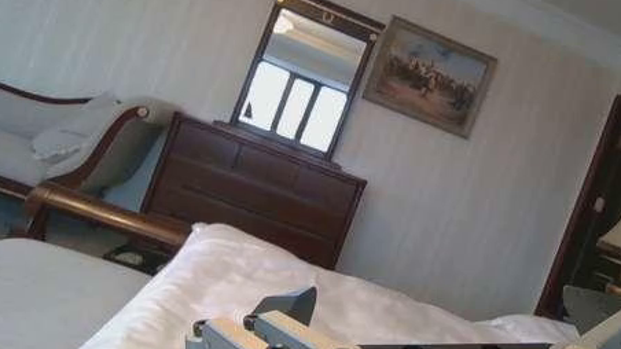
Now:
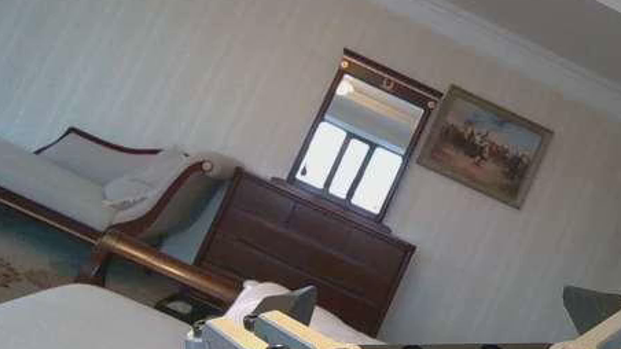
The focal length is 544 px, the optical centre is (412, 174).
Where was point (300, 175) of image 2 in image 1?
[243, 117]
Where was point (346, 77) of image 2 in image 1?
[284, 12]
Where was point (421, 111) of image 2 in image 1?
[363, 45]
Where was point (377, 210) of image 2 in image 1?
[325, 148]
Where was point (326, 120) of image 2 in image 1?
[265, 59]
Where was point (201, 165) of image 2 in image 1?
[136, 111]
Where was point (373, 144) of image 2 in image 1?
[316, 82]
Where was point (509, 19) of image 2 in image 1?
out of view
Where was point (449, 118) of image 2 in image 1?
[393, 51]
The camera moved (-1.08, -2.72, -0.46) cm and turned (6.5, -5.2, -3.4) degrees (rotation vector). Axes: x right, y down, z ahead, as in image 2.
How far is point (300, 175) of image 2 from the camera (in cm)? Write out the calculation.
In image 1: (243, 117)
Lens distortion: small
Without the rotation = (243, 117) rotated by (-6.5, 5.2, 3.4) degrees = (298, 171)
Shift in y = 171 - 175 = -4 px, too small to triangulate
Depth: about 364.9 cm
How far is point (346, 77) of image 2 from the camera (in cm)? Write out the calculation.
In image 1: (284, 12)
Lens distortion: small
Without the rotation = (284, 12) rotated by (-6.5, 5.2, 3.4) degrees = (345, 74)
Shift in y = 74 - 77 = -3 px, too small to triangulate
Depth: about 370.9 cm
